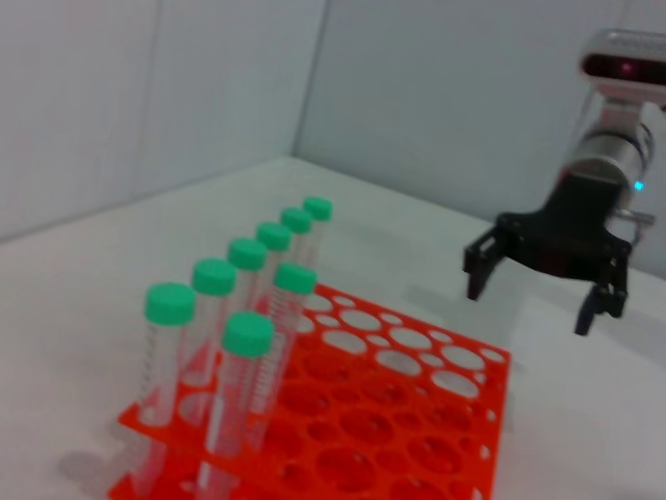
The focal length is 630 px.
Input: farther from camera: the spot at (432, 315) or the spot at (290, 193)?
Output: the spot at (290, 193)
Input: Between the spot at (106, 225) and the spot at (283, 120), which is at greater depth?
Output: the spot at (283, 120)
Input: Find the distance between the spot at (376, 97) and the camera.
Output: 923 millimetres
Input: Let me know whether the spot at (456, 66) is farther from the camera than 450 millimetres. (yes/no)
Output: yes
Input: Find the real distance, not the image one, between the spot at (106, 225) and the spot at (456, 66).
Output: 527 millimetres
